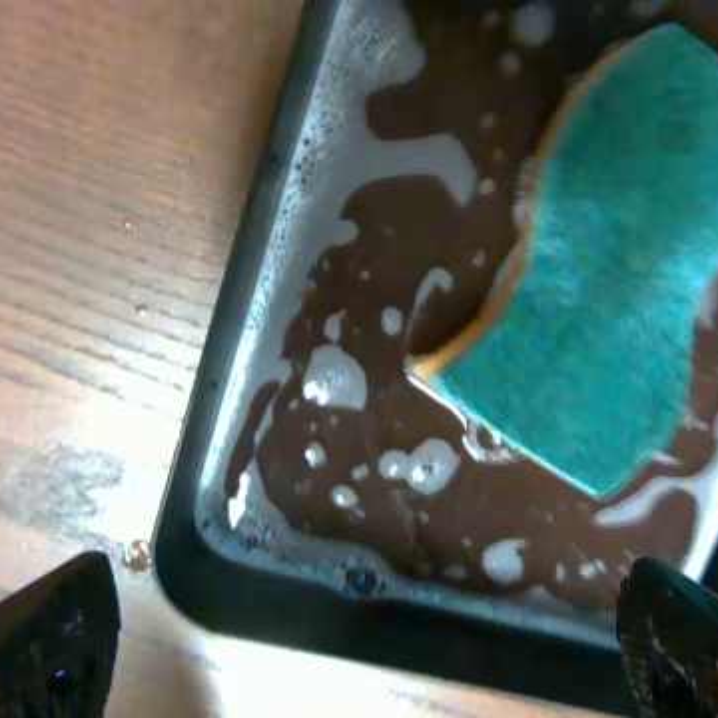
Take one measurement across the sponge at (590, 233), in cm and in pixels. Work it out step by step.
Real size ≈ 6.1 cm
Opposite edges: (518, 189), (702, 302)
Size in pixels = √((702 − 518)² + (302 − 189)²) = 216 px
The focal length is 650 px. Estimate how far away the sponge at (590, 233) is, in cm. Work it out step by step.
Depth = focal length × real size / size in pixels = 650 × 6.1 / 216 = 18.4 cm
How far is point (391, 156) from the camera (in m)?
0.188
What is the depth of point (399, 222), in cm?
19.3
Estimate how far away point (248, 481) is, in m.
0.203
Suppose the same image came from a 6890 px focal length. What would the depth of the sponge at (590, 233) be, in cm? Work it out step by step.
Depth = focal length × real size / size in pixels = 6890 × 6.1 / 216 = 194.6 cm
